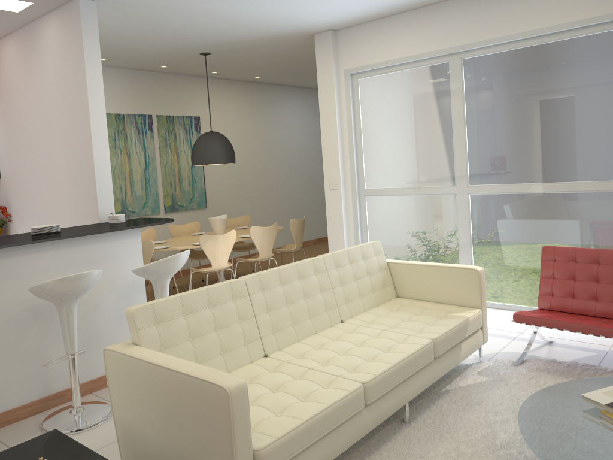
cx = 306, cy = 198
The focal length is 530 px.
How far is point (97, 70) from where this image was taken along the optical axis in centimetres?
474

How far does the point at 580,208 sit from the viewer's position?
4.86 m

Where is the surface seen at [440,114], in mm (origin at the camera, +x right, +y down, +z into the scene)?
(1430, -903, 5663)

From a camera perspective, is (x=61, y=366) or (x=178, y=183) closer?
(x=61, y=366)

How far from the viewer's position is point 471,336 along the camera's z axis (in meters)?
3.82

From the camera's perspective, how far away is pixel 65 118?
4953 millimetres

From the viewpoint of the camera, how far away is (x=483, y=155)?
17.7 feet

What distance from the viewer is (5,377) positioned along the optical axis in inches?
139

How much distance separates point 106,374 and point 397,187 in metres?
4.09

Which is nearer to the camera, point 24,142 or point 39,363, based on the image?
point 39,363

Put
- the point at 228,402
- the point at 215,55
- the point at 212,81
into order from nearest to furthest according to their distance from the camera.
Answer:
the point at 228,402, the point at 215,55, the point at 212,81

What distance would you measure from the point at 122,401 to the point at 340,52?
4.81 metres

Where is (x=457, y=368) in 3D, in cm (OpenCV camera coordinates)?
(112, 127, 396)

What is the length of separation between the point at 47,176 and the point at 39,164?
20 cm

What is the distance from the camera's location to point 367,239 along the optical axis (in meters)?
6.41

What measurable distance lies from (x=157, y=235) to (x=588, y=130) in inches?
234

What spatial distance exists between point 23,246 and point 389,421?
106 inches

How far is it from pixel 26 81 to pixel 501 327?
5.25 metres

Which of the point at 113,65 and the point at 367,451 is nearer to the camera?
the point at 367,451

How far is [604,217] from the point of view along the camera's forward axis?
474cm

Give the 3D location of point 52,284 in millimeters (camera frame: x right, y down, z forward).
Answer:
(-1572, 532, 3278)

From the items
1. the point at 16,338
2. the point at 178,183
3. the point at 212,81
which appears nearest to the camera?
the point at 16,338

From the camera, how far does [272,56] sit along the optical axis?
760cm
